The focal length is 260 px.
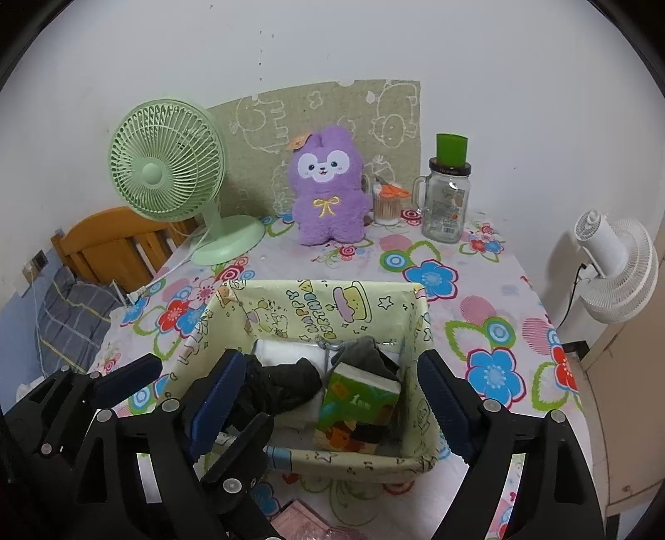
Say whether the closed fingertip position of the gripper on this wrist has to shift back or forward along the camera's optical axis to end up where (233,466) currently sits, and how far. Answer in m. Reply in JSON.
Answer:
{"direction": "back", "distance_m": 0.055}

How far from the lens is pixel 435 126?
0.398 metres

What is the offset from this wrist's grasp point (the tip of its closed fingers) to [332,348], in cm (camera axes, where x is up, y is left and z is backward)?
(-2.9, -0.1, -12.9)

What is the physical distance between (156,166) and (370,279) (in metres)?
0.359

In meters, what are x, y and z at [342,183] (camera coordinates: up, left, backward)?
(0.167, -0.020, -0.403)

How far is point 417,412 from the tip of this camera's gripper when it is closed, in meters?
0.075

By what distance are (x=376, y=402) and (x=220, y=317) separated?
0.160m

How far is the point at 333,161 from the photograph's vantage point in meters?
0.401

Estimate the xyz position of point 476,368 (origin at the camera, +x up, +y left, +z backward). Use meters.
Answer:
(-0.092, -0.161, -0.239)

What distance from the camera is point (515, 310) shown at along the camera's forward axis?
28.5 cm

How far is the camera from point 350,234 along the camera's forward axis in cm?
43.1

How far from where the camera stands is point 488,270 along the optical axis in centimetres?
35.1

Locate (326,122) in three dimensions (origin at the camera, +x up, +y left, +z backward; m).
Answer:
(0.312, 0.008, -0.423)

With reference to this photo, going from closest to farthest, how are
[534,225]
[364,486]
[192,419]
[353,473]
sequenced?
[192,419] < [353,473] < [364,486] < [534,225]

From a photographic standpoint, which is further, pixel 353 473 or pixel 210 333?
pixel 210 333

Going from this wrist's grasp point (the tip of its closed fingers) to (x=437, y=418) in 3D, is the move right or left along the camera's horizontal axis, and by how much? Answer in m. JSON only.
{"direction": "right", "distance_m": 0.042}

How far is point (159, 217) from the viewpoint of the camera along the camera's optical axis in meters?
0.354

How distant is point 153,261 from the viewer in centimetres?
66.5

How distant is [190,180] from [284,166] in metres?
0.231

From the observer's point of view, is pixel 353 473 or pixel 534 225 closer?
pixel 353 473

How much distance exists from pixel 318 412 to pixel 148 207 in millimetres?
388

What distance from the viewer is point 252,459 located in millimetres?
85

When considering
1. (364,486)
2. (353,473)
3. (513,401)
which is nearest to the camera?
(353,473)

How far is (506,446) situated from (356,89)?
0.520 m

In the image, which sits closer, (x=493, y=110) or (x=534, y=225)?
(x=493, y=110)

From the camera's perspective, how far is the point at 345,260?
408mm

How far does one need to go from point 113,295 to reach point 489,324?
1129mm
